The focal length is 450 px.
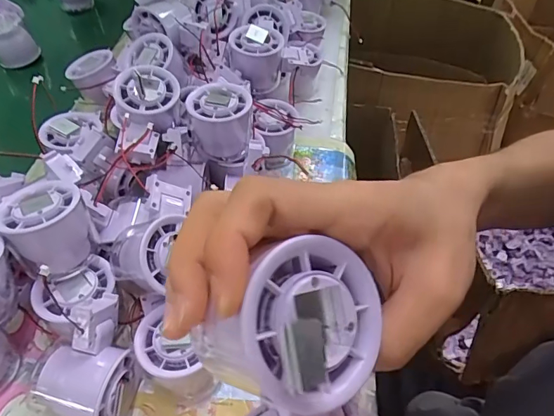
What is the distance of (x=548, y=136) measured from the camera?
0.322 metres

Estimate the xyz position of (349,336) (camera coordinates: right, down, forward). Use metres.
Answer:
(0.026, 0.046, 0.162)

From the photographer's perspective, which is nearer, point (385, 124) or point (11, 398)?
point (11, 398)

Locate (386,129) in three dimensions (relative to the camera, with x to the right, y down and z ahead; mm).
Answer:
(224, -161, 921)

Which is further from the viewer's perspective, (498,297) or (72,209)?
(498,297)

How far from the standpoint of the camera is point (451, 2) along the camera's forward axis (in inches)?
41.26

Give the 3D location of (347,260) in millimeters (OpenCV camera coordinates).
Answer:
(27, 20, 169)

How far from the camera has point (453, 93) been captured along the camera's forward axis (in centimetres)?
86.8

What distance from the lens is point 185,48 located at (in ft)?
1.712

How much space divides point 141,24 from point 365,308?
1.517 ft

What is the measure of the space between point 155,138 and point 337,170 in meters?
0.207

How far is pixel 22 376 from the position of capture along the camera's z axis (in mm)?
344

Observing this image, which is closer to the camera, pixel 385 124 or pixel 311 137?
pixel 311 137

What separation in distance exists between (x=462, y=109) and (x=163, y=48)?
2.070 ft

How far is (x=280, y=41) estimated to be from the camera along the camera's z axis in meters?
0.493

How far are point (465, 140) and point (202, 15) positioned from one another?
1.982 feet

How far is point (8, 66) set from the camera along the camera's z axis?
0.655 meters

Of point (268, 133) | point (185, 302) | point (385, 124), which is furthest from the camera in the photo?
point (385, 124)

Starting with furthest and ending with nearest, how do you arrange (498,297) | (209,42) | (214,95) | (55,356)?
(498,297) > (209,42) > (214,95) > (55,356)

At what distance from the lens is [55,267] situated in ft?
1.103

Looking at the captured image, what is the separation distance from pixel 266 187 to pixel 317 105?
1.455 feet

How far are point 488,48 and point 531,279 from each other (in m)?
0.575

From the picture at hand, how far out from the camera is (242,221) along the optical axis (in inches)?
5.89
